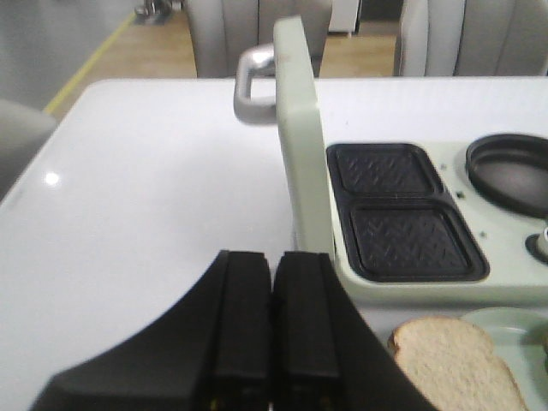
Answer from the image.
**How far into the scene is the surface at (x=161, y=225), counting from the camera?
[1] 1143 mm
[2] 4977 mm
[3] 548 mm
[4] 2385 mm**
3

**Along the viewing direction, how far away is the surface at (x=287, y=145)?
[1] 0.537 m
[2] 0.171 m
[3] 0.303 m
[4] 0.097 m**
3

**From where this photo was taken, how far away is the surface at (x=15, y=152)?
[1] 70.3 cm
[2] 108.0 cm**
1

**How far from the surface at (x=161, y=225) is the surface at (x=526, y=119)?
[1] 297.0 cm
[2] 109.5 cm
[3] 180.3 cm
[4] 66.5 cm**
4

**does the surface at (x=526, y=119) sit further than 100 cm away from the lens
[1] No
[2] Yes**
1

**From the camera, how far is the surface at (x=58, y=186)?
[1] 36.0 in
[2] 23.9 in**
2

